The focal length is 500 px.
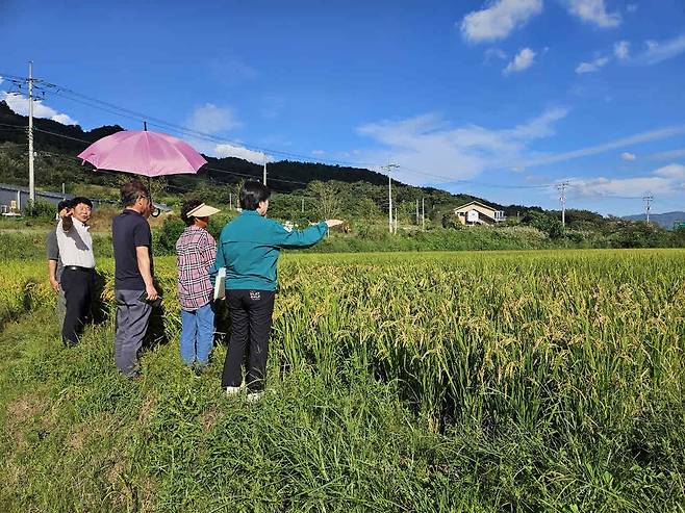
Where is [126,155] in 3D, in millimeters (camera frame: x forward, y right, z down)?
(5367, -2335, -1091)

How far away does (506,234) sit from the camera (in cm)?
3834

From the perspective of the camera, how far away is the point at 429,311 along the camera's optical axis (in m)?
4.11

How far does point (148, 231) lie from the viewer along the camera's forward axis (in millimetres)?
4676

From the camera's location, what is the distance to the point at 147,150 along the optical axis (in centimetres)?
543

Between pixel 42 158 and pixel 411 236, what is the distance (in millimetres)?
55620

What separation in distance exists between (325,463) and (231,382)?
1.57m

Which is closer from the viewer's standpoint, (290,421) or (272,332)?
(290,421)

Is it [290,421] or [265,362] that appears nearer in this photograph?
[290,421]

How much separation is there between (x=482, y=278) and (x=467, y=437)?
420 cm

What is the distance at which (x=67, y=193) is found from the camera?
57.1 metres

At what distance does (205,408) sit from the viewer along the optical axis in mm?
3727

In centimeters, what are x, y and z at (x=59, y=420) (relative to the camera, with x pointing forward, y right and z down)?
(391, -223, 130)

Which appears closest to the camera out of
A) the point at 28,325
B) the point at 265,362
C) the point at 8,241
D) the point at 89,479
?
the point at 89,479

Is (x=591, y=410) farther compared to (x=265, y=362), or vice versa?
(x=265, y=362)

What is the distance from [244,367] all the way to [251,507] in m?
1.99

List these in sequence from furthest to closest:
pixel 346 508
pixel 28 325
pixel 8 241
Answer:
pixel 8 241
pixel 28 325
pixel 346 508

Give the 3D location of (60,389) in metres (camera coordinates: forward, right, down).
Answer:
(4.41, -2.50, 1.18)

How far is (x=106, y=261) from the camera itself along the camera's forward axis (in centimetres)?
1047

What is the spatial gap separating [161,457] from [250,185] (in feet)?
6.91

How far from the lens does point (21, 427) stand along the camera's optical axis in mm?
3902

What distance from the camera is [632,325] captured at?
10.6 ft

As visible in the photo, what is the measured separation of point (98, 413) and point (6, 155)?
7704cm
